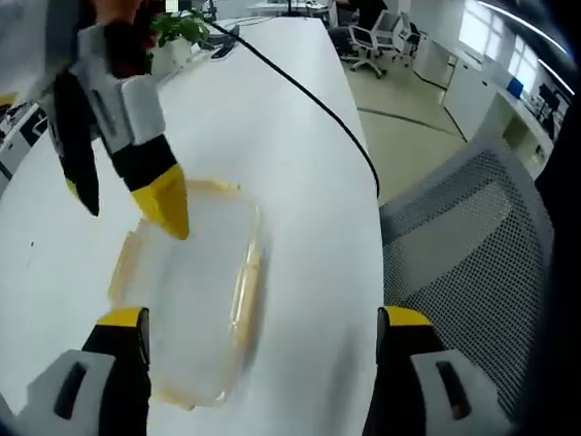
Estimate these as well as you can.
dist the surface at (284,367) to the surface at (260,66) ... 63.9 cm
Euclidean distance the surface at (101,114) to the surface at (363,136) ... 35.7 cm
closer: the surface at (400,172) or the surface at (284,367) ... the surface at (284,367)
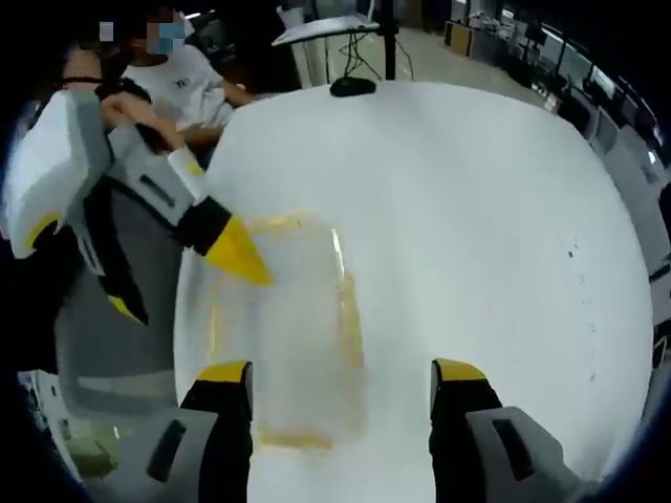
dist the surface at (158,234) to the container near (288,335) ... 25.3 cm
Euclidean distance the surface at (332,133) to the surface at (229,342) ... 34.1 cm
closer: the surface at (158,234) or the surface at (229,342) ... the surface at (229,342)
